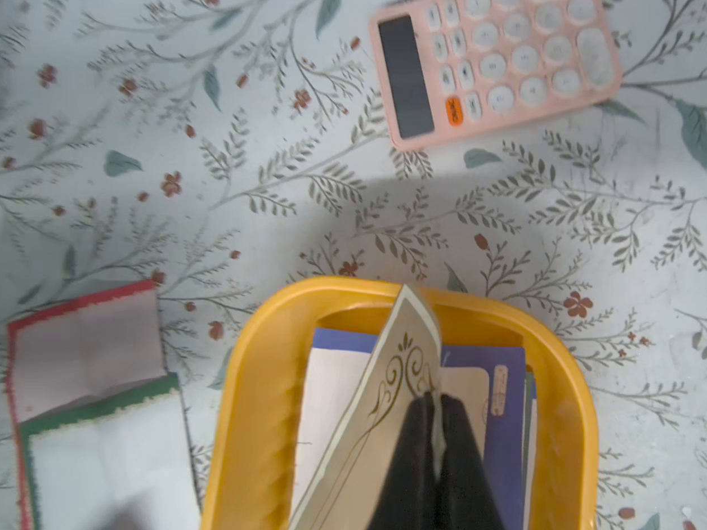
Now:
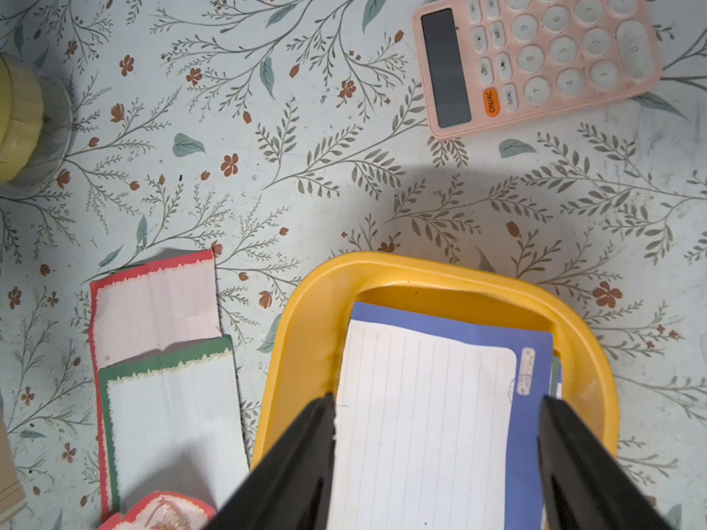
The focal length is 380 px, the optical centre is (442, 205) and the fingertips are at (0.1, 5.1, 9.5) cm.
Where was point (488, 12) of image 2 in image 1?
[448, 18]
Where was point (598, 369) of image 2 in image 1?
[573, 382]
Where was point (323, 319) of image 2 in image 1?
[282, 349]
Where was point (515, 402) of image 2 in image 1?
[490, 424]
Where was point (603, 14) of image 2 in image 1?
[562, 21]
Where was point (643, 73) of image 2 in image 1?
[603, 80]
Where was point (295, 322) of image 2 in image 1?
[249, 355]
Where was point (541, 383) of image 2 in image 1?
[515, 402]
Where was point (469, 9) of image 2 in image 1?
[428, 15]
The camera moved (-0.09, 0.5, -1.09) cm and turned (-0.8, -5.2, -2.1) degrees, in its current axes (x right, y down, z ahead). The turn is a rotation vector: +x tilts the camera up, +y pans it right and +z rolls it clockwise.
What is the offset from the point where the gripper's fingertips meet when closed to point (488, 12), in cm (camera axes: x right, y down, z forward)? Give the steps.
Same point in image 1: (448, 18)
Lens distortion: small
Without the rotation = (448, 18) rotated by (0.8, 5.2, 2.1) degrees = (490, 11)
Disparity in x = 490 − 488 = 2 px, too small to triangulate
Depth by eye ≈ 24.4 cm
Right of the camera ≈ 3.0 cm
Down from the camera ≈ -11.6 cm
Offset = (right, down, depth) − fingertips = (3.0, -11.6, 24.4) − (0.1, 5.1, 9.5) = (2.9, -16.7, 14.9) cm
Would the fingertips close on that exact spot? no
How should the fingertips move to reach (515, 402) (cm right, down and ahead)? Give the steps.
Same point in image 1: (490, 424)
Lens distortion: small
Without the rotation = (490, 424) rotated by (0.8, 5.2, 2.1) degrees = (517, 422)
Disparity in y = 422 − 402 = 20 px
Pixels from centre = 422 − 205 = 217 px
Depth = (focal length × move down − pixels from centre × move ahead) ÷ disparity = (380 × 0.5 − 217 × (-1.09)) ÷ 20 = (190 − (-236.53)) ÷ 20 = 426.53 ÷ 20 = 21.3 cm
Right of the camera ≈ 4.2 cm
Down from the camera ≈ 10.4 cm
Offset = (right, down, depth) − fingertips = (4.2, 10.4, 21.3) − (0.1, 5.1, 9.5) = (4.1, 5.3, 11.8) cm
Would the fingertips close on that exact spot? no
